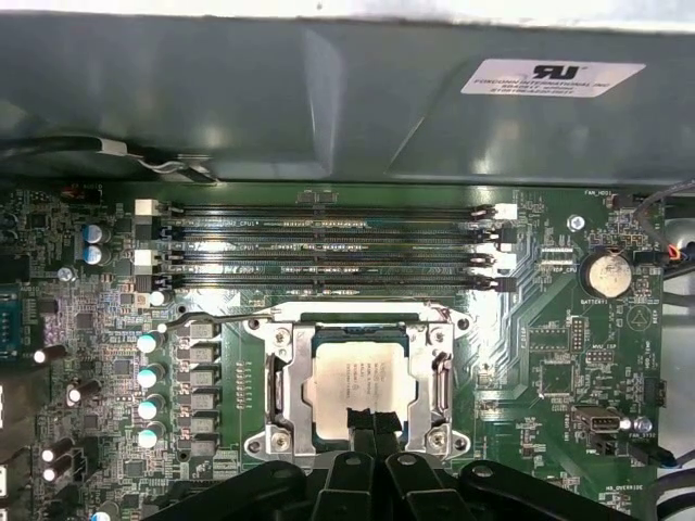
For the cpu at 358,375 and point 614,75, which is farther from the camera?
The cpu at 358,375.

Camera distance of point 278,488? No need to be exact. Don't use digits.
Ten centimetres.

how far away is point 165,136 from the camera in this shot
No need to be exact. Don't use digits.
Fourteen centimetres.

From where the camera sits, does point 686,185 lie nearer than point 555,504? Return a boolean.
False

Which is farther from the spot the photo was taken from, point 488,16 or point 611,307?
Point 611,307.

